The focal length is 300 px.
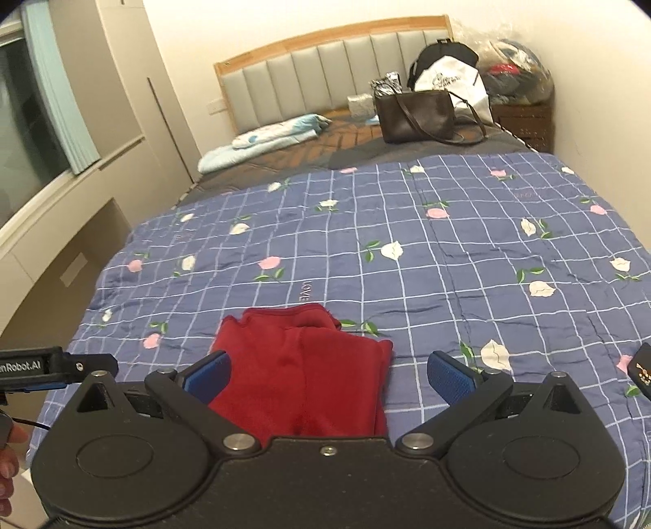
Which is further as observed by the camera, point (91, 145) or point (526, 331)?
point (91, 145)

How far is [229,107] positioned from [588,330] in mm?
2039

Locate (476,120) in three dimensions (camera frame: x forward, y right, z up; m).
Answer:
(0.948, 0.558, 0.614)

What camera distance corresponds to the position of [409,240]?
576 millimetres

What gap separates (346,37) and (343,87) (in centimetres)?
33.3

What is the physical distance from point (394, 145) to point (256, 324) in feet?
2.967

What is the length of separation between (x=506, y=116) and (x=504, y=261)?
1.478 meters

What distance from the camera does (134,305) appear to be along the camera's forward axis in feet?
2.177

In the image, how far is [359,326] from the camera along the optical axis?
1.494 ft

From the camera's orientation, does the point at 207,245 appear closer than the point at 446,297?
No

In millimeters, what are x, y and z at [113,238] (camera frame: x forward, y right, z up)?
(1413, -1245, 248)

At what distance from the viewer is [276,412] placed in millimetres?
337

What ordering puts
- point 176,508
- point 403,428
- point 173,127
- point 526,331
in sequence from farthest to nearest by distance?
point 173,127, point 526,331, point 403,428, point 176,508

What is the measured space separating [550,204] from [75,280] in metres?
2.286

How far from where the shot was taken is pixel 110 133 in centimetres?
142.5

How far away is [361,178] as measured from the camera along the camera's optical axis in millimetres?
801

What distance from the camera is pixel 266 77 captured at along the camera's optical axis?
1.496 metres

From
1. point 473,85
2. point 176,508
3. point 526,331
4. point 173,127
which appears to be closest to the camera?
point 176,508

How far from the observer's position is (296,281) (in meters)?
0.580

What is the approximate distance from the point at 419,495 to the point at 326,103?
190.3cm

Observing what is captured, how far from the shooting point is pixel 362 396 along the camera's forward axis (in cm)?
31.6

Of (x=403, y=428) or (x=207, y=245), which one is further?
(x=207, y=245)

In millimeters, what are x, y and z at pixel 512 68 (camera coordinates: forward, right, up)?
(1155, 1015, 1185)
